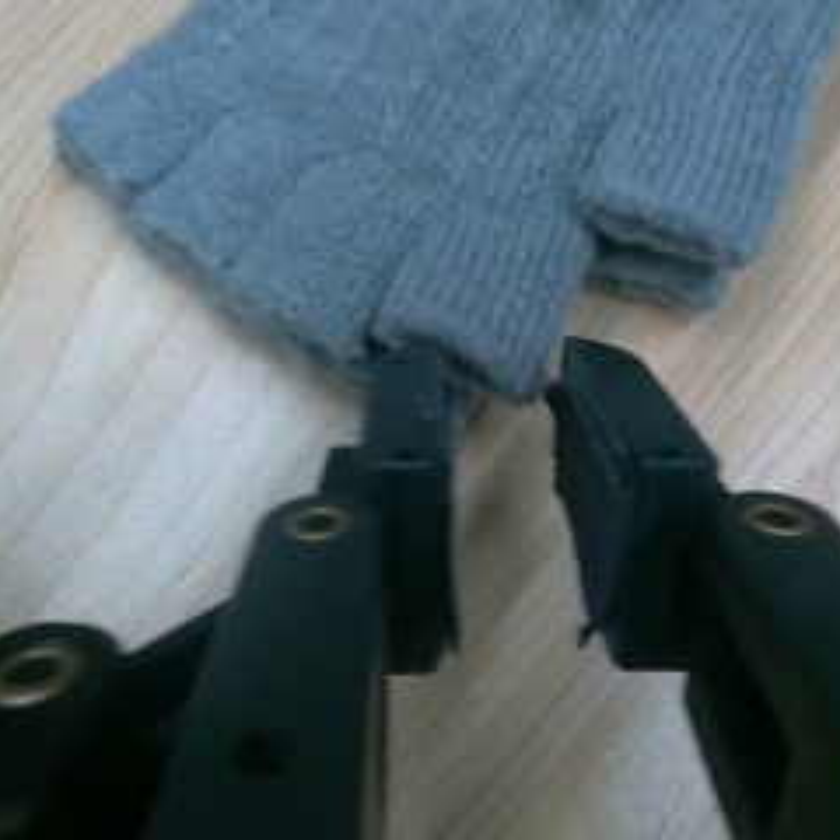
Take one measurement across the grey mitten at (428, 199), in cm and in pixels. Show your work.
Real size: about 11.3 cm
Endpoints: (113, 199), (782, 199)
Apparent size = 782 - 113 = 669 px
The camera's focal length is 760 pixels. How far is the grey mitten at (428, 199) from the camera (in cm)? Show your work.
Depth = focal length * real size / apparent size = 760 * 11.3 / 669 = 12.8 cm
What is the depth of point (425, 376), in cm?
9.6
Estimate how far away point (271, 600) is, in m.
0.06
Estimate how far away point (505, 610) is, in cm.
11.7
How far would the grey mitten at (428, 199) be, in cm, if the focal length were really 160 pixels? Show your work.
Depth = focal length * real size / apparent size = 160 * 11.3 / 669 = 2.7 cm
